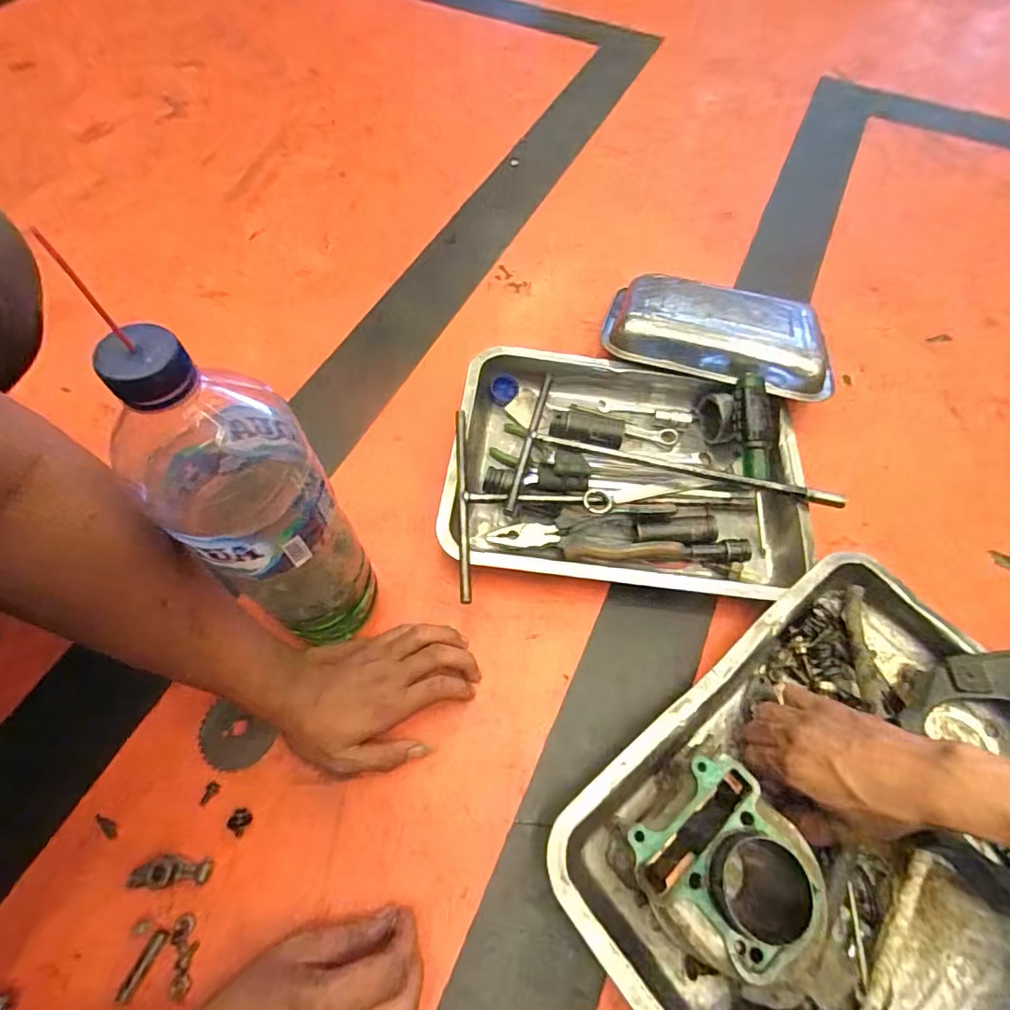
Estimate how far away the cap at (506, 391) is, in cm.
58.5
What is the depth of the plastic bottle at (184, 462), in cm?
33.3
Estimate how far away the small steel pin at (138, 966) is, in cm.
34.9
